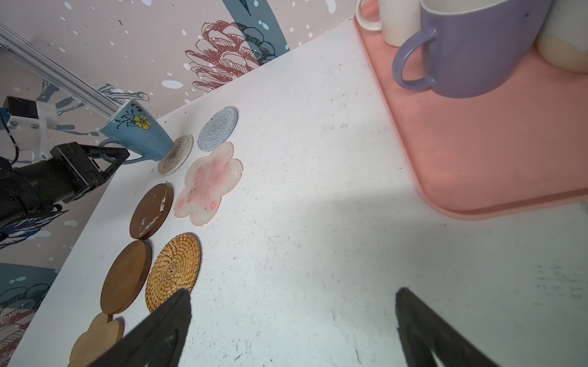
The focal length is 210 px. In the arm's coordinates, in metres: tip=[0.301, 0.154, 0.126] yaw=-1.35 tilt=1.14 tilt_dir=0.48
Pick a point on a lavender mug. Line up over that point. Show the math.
Lavender mug: pixel (477, 53)
Where the gripper would land: (356, 313)
Gap right in the image ~ 0.146 m
Gap up in the image ~ 0.165 m
Image right, in the arm's axes = (cos(yaw), sin(yaw)) = (cos(-1.35), sin(-1.35)) = (0.219, -0.976)
Image up, in the arm's axes = (-sin(yaw), cos(yaw)) = (0.976, 0.219)
Move = gap right * image right + gap up * image up = 0.146 * (0.219, -0.976) + 0.165 * (0.976, 0.219) = (0.193, -0.106) m
New position = tip + move = (0.301, 0.154) + (0.193, -0.106) = (0.494, 0.048) m
Length of the move = sqrt(0.193**2 + (-0.106)**2) = 0.220 m
Lined up before moving (within 0.02 m)? 0.220 >= 0.02, so no
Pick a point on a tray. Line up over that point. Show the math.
Tray: pixel (477, 152)
Where the gripper would land: (356, 313)
Gap right in the image ~ 0.131 m
Gap up in the image ~ 0.111 m
Image right, in the arm's axes = (cos(yaw), sin(yaw)) = (cos(-1.35), sin(-1.35)) = (0.219, -0.976)
Image up, in the arm's axes = (-sin(yaw), cos(yaw)) = (0.976, 0.219)
Move = gap right * image right + gap up * image up = 0.131 * (0.219, -0.976) + 0.111 * (0.976, 0.219) = (0.137, -0.104) m
New position = tip + move = (0.301, 0.154) + (0.137, -0.104) = (0.438, 0.050) m
Length of the move = sqrt(0.137**2 + (-0.104)**2) = 0.172 m
Lined up before moving (within 0.02 m)? 0.172 >= 0.02, so no
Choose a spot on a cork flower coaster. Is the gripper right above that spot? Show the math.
Cork flower coaster: pixel (95, 336)
Where the gripper would land: (356, 313)
Gap right in the image ~ -0.408 m
Gap up in the image ~ -0.016 m
Image right, in the arm's axes = (cos(yaw), sin(yaw)) = (cos(-1.35), sin(-1.35)) = (0.219, -0.976)
Image up, in the arm's axes = (-sin(yaw), cos(yaw)) = (0.976, 0.219)
Move = gap right * image right + gap up * image up = -0.408 * (0.219, -0.976) + (-0.016) * (0.976, 0.219) = (-0.105, 0.395) m
New position = tip + move = (0.301, 0.154) + (-0.105, 0.395) = (0.196, 0.549) m
Length of the move = sqrt((-0.105)**2 + 0.395**2) = 0.409 m
Lined up (within 0.02 m)? 0.409 >= 0.02, so no
